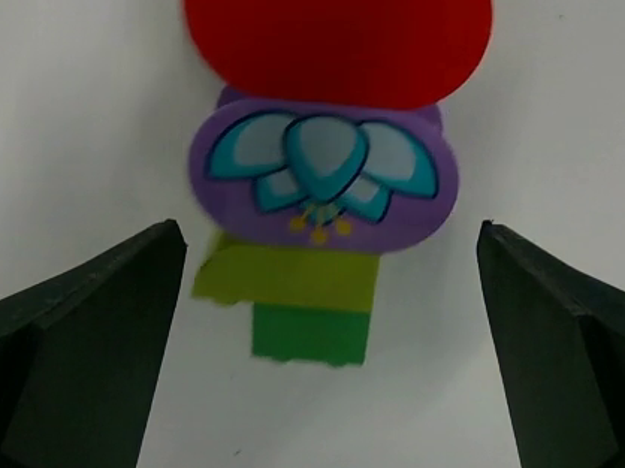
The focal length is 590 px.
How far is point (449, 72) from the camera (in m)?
0.124
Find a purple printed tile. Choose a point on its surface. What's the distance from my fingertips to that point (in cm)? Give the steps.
Where the fingertips would meet: at (328, 238), depth ~ 14.9 cm
Purple printed tile: at (284, 172), depth ~ 13.5 cm
Forward = object depth - fingertip depth = 13.5 - 14.9 = -1.4 cm
Right of the fingertips ~ -1.0 cm
Down from the fingertips ~ -1.7 cm
Distance = sqrt(forward**2 + right**2 + down**2) = sqrt((-1.4)**2 + (-1.0)**2 + (-1.7)**2) = 2.4 cm
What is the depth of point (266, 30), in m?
0.120
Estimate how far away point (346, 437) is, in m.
0.223
